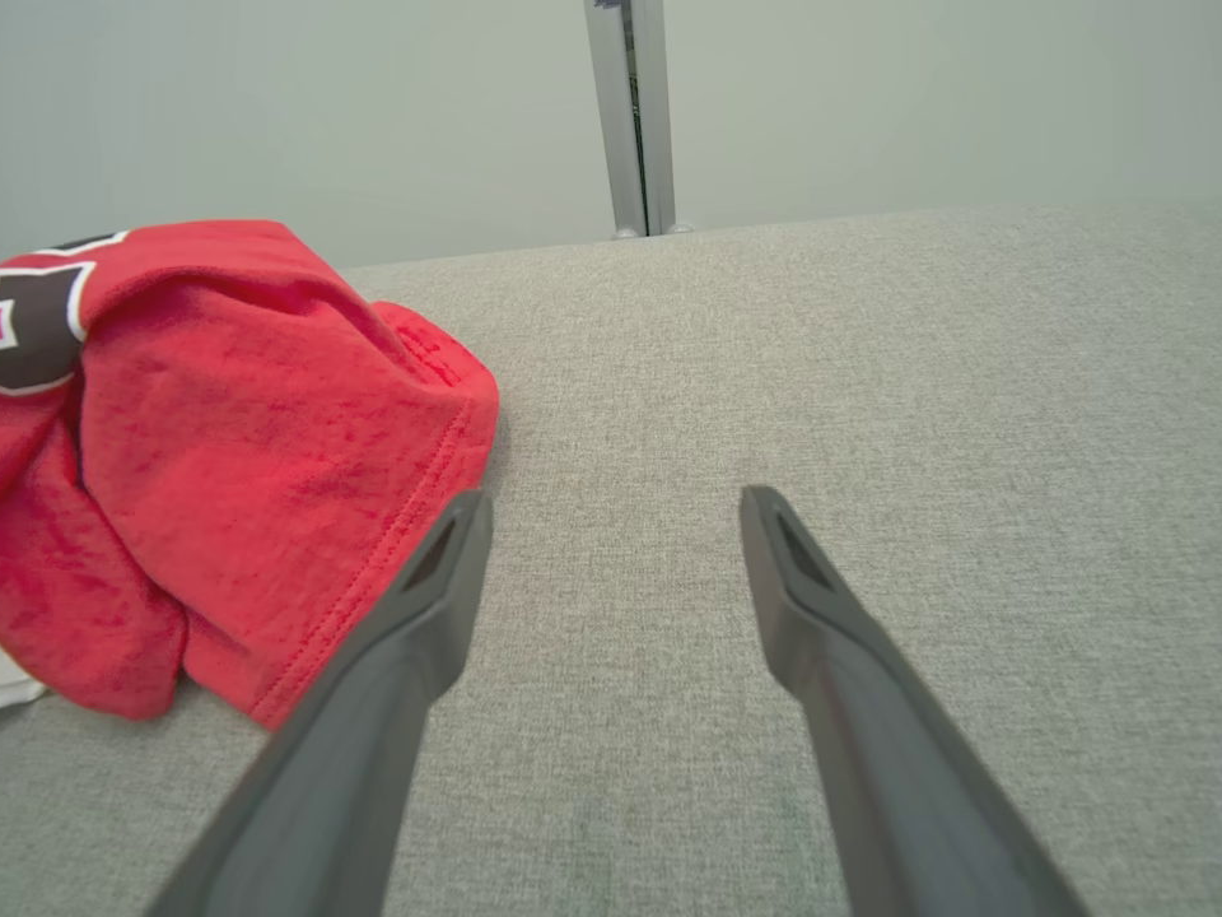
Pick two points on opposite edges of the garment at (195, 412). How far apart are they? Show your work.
Real size ≈ 14.4 cm
Edge pixels: (3, 646), (320, 261)
Size in the image = √((320 − 3)² + (646 − 261)²) = 499 px
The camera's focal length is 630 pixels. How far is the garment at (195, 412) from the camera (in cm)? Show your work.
Distance from the camera = focal length × real size / size in the image = 630 × 14.4 / 499 = 18.2 cm
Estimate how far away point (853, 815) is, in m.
0.07
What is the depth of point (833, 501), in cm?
21.1
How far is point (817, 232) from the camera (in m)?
0.39
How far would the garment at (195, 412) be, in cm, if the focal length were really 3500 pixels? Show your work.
Distance from the camera = focal length × real size / size in the image = 3500 × 14.4 / 499 = 101.0 cm
